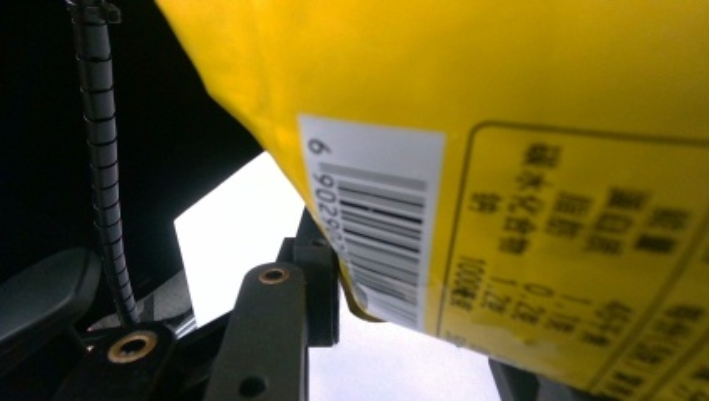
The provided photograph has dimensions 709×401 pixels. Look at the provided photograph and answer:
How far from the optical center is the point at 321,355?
23.0cm

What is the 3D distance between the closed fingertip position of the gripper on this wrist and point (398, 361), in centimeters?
12.8

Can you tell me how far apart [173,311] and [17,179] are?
71.5 cm

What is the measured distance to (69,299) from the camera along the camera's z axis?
252 mm

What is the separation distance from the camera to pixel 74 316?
10.06 inches

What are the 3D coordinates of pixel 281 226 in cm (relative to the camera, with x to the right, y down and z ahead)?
(-6.5, 2.4, 32.9)

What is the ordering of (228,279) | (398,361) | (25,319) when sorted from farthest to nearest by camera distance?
(228,279)
(25,319)
(398,361)

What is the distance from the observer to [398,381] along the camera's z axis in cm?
19.9

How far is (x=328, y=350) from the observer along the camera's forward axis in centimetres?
23.0

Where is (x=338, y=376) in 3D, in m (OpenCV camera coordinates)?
(-0.009, 0.106, 0.216)

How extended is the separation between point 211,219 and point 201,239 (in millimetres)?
25

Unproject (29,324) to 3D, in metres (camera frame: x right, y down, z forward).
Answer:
(-0.218, 0.084, 0.242)

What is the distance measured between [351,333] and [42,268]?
0.25 meters

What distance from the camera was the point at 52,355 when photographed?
0.28 metres

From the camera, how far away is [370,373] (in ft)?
0.69

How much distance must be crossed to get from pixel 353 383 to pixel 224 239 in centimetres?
20.3

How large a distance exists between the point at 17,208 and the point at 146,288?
548 millimetres

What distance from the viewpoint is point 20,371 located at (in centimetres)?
26.5

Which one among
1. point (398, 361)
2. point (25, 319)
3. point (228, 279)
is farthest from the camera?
point (228, 279)

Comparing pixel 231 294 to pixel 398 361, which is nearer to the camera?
pixel 398 361

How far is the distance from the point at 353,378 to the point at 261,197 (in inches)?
8.42

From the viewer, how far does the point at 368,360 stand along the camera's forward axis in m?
0.21

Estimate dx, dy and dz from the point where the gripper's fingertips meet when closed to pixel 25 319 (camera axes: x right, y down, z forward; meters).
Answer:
(-0.231, 0.075, 0.132)
